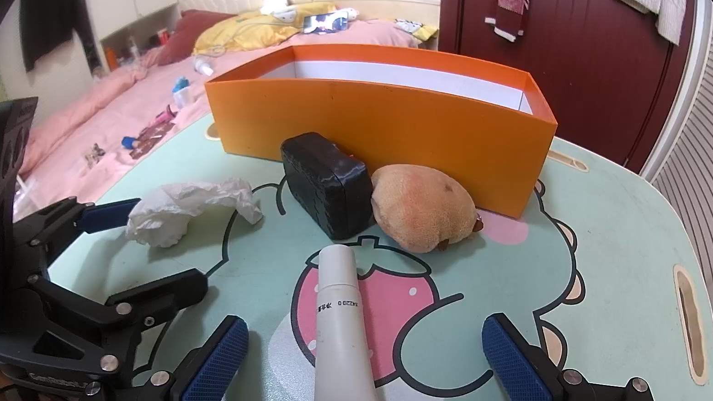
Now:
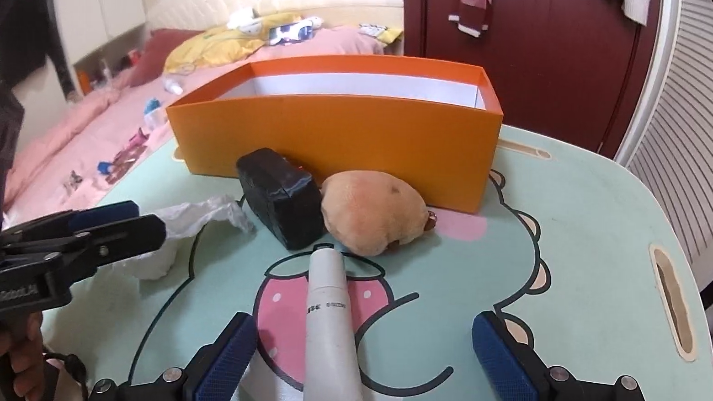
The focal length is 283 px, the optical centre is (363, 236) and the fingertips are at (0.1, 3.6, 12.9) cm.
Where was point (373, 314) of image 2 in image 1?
[418, 312]
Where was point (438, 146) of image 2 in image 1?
[491, 147]
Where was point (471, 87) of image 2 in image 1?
[517, 91]
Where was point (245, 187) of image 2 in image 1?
[289, 171]
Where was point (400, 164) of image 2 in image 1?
[449, 163]
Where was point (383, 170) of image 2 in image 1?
[434, 167]
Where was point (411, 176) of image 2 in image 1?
[460, 175]
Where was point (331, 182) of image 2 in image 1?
[383, 174]
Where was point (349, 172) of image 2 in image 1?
[401, 165]
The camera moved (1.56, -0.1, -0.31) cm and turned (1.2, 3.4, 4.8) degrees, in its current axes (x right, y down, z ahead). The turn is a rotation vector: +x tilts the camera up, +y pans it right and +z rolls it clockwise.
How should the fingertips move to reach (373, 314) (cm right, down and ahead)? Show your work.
Same point in image 1: (418, 312)
Lens distortion: small
Corrected for the turn = (418, 312) rotated by (-1.2, -3.4, -4.8) degrees = (407, 313)
Parallax in x = 407 - 373 = 34 px
Pixels from centre = 407 - 363 = 44 px
Depth = (focal length * move right - pixels from centre * move ahead) / parallax = (283 * 1.56 - 44 * (-0.31)) / 34 = (441.48 - (-13.64)) / 34 = 455.12 / 34 = 13.4 cm
Right of the camera = (x - centre x) * depth / focal length = (373 - 363) * 13.4 / 283 = 0.5 cm
Down from the camera = (y - centre y) * depth / focal length = (314 - 236) * 13.4 / 283 = 3.7 cm
Offset = (right, down, depth) - fingertips = (0.5, 3.7, 13.4) - (0.1, 3.6, 12.9) = (0.4, 0.1, 0.5) cm
Between the fingers? yes
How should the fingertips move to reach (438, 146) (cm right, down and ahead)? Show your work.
Same point in image 1: (491, 147)
Lens distortion: too large to triangulate
Depth ≈ 13.9 cm
Right of the camera ≈ 4.0 cm
Down from the camera ≈ -4.7 cm
Offset = (right, down, depth) - fingertips = (4.0, -4.7, 13.9) - (0.1, 3.6, 12.9) = (3.9, -8.3, 1.0) cm
Between the fingers? no
